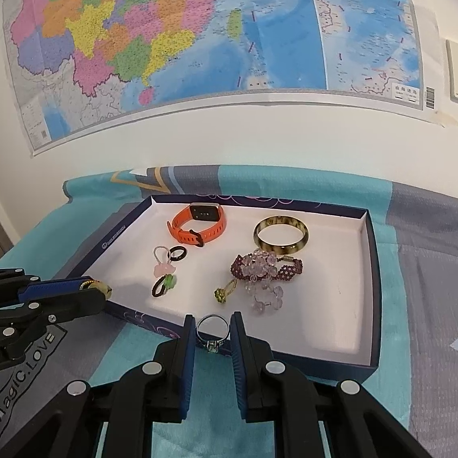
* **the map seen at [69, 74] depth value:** 33.4 centimeters
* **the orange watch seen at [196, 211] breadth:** 6.8 centimeters
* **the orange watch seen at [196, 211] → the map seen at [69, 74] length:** 42.4 centimeters
